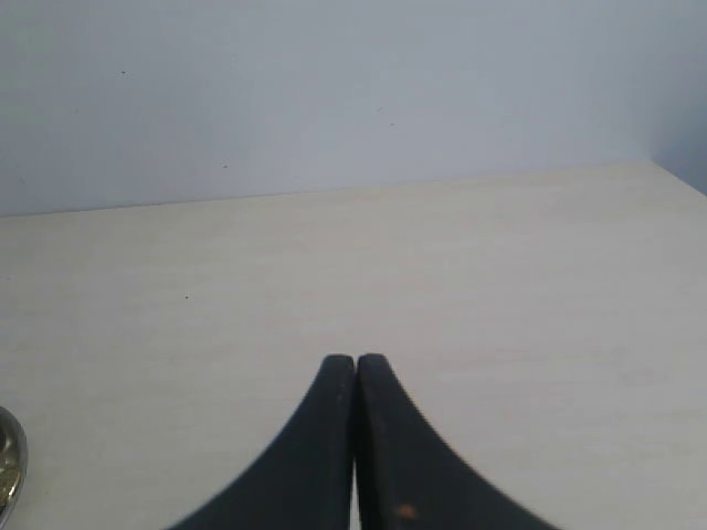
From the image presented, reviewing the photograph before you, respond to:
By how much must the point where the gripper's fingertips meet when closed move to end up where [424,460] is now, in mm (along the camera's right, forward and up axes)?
(9, -44, 3)

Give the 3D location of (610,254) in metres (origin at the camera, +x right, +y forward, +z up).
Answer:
(0.239, 0.507, -0.010)

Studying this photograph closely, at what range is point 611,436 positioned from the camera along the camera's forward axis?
331 millimetres

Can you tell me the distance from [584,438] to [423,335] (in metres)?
0.133

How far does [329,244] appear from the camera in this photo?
56.0 centimetres

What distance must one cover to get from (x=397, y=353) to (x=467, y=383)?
0.057 meters

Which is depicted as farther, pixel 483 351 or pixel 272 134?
pixel 272 134

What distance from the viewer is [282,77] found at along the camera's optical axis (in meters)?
0.600

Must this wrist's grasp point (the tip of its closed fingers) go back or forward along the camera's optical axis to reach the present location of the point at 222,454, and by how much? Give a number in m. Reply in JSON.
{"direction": "forward", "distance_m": 0.221}

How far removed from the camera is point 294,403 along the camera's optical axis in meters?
0.372

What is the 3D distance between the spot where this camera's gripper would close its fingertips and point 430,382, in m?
0.272

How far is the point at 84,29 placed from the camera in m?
0.562

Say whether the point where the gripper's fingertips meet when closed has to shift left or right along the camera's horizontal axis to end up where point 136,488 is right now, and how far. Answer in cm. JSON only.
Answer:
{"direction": "left", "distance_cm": 12.9}

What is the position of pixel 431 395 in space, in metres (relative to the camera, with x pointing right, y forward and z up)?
(0.054, 0.368, -0.103)

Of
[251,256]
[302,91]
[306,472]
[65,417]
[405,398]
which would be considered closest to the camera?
[306,472]

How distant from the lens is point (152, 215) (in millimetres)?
651

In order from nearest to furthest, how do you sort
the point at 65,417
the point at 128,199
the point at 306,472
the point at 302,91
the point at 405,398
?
the point at 306,472, the point at 405,398, the point at 65,417, the point at 302,91, the point at 128,199

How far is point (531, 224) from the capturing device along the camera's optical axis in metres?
0.568

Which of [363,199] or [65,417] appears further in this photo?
[363,199]

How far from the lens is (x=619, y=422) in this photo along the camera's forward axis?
0.339 meters

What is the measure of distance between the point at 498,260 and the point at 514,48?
249 mm

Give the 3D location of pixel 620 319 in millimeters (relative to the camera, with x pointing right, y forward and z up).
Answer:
(207, 424, -59)

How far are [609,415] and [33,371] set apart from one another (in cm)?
41.2

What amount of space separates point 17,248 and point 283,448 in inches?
24.75

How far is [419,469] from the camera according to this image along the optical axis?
0.074 meters

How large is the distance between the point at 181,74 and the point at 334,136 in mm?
179

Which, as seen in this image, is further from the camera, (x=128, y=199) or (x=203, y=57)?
(x=128, y=199)
